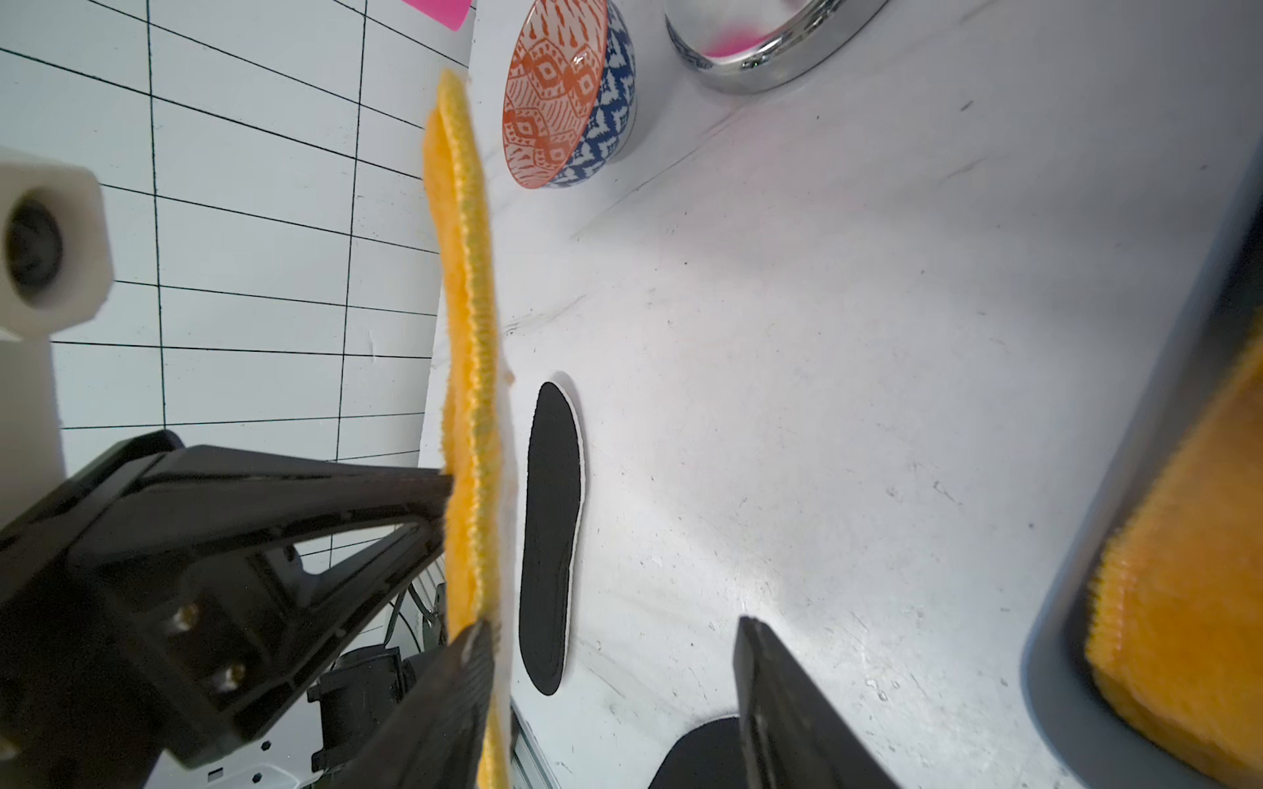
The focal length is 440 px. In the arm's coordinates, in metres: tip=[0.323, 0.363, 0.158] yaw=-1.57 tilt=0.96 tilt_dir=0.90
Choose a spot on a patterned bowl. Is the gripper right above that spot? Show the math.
Patterned bowl: pixel (550, 119)
Where the gripper would land: (865, 540)
Offset right in the image: about -0.184 m
Offset up in the image: about 0.248 m
Image right, in the arm's axes = (cos(yaw), sin(yaw)) = (cos(-1.57), sin(-1.57)) = (0.001, -1.000)
Image up, in the arm's axes = (-sin(yaw), cos(yaw)) = (1.000, 0.001)
Move = offset right * image right + offset up * image up = -0.184 * (0.001, -1.000) + 0.248 * (1.000, 0.001) = (0.248, 0.184) m
New position = tip + move = (0.323, 0.363) + (0.248, 0.184) = (0.571, 0.547) m
Length of the move = sqrt(0.248^2 + 0.184^2) = 0.309 m
Lined up (within 0.02 m)? 0.309 >= 0.02, so no
